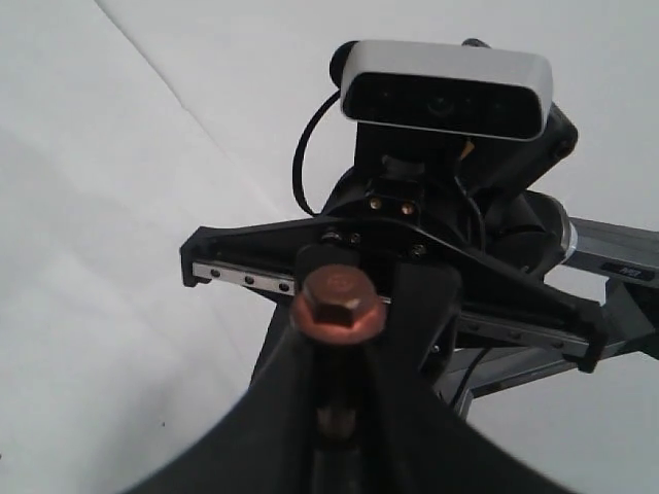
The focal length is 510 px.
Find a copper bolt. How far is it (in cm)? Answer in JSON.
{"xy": [337, 309], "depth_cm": 9.8}
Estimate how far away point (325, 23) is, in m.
0.662
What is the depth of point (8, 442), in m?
0.319
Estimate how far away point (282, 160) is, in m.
0.758
